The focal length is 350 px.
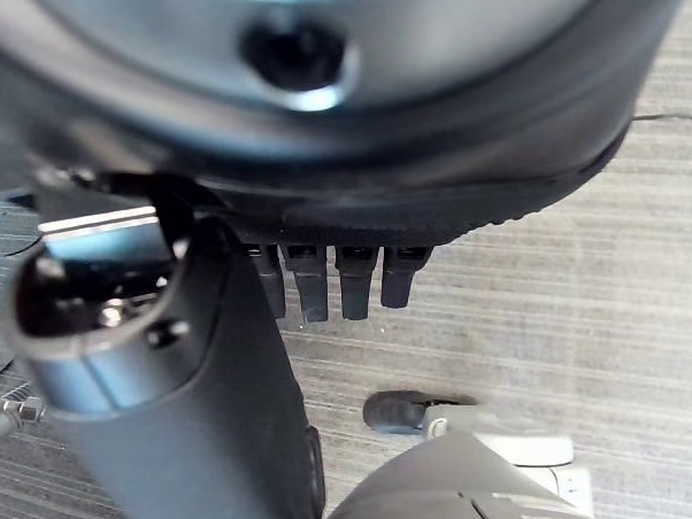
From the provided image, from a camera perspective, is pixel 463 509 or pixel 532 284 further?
pixel 532 284

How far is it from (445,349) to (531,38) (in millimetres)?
550

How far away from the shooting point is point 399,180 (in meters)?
0.064

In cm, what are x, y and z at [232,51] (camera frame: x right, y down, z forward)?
(-1.5, -2.8, 4.8)

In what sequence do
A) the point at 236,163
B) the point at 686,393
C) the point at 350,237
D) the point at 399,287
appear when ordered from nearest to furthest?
the point at 236,163 → the point at 350,237 → the point at 399,287 → the point at 686,393

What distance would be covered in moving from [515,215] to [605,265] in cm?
58.9

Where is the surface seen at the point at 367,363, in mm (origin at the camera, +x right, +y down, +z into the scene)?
(36, 177, 574)

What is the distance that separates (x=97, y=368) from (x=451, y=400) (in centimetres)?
57.1

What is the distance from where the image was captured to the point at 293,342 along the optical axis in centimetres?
60.4

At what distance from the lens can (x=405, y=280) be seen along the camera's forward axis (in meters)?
0.152

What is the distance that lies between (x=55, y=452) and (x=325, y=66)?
1028 mm

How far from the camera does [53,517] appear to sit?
706 millimetres

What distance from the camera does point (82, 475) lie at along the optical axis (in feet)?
2.324

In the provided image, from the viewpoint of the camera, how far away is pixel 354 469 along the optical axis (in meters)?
0.552

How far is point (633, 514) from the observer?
1.536ft

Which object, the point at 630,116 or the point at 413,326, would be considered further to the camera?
the point at 413,326

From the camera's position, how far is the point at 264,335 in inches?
2.63
